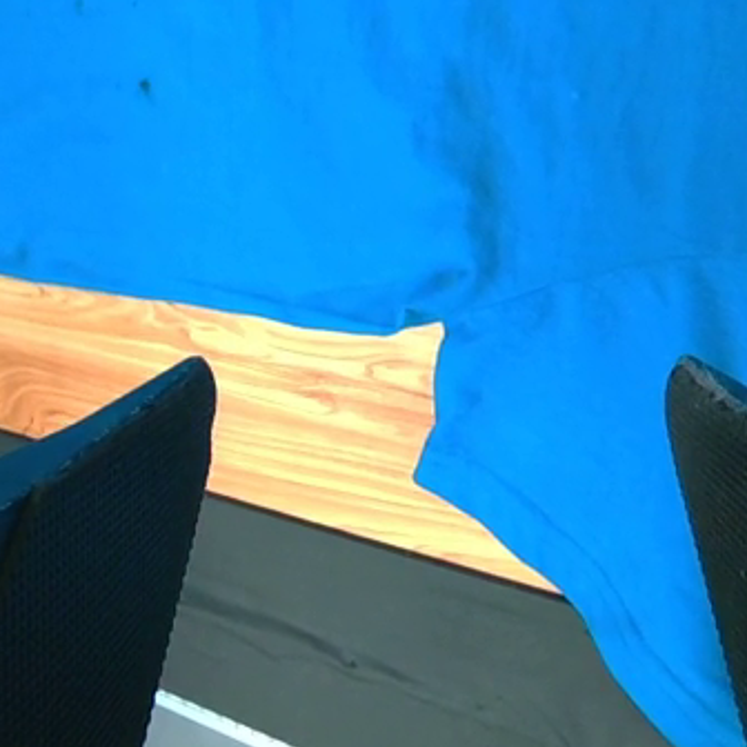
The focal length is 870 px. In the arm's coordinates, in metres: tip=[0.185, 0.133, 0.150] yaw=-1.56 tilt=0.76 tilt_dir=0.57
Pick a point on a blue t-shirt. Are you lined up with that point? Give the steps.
Blue t-shirt: pixel (614, 54)
Where the gripper would land if it went straight down: (641, 233)
Error right in the image ≈ -0.009 m
Error up in the image ≈ 0.053 m
Image right, in the arm's axes = (cos(yaw), sin(yaw)) = (cos(-1.56), sin(-1.56)) = (0.011, -1.000)
Image up, in the arm's axes = (-sin(yaw), cos(yaw)) = (1.000, 0.011)
Move = error right × image right + error up × image up = -0.009 × (0.011, -1.000) + 0.053 × (1.000, 0.011) = (0.053, 0.010) m
Target = tip + move = (0.185, 0.133) + (0.053, 0.010) = (0.238, 0.143) m
Distance to move = √(0.053² + 0.010²) = 0.054 m
Lined up (within 0.02 m)? 0.054 ≥ 0.02, so no
